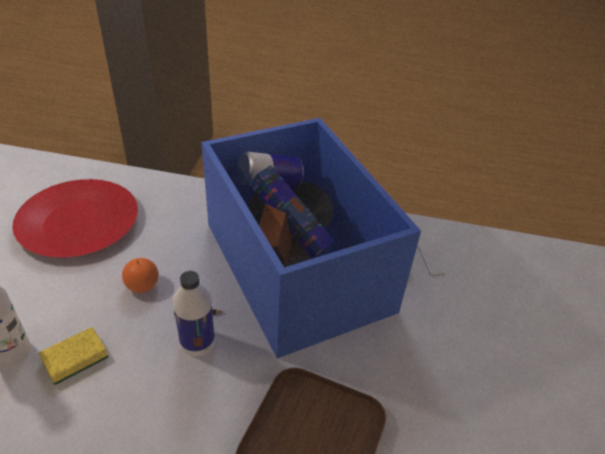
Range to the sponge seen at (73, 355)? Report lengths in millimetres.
946
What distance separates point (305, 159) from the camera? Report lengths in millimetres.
1220
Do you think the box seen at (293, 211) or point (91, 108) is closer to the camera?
box seen at (293, 211)
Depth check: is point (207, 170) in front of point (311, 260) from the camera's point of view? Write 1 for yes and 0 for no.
0
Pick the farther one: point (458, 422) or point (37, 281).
point (37, 281)
